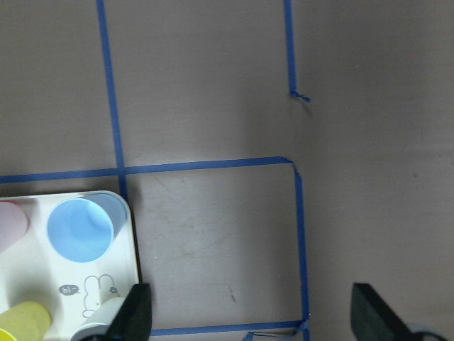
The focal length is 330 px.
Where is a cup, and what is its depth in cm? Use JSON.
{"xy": [84, 225], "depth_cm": 44.0}
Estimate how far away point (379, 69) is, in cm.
43.2
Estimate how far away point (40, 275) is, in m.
0.466
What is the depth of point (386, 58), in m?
0.431
